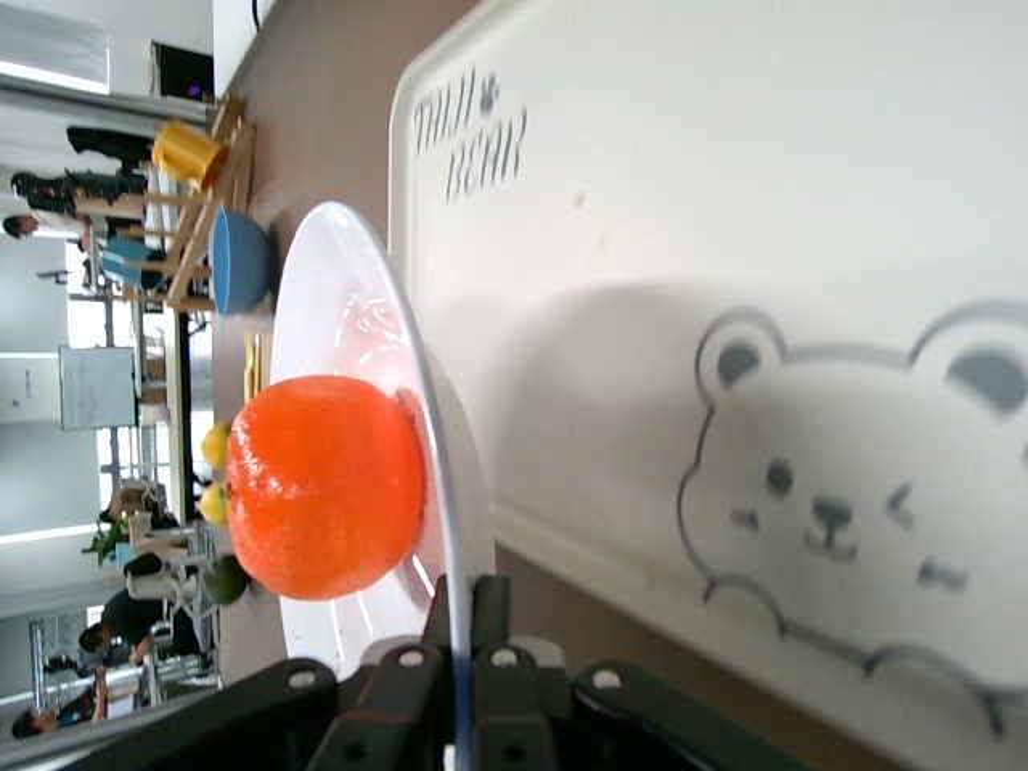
3 cm of clearance, enough for the orange at <326, 473>? Answer in JSON. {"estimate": false}
How far is the orange at <326, 473> from where the picture was taken? Use cm. Answer in JSON. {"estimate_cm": 17.7}
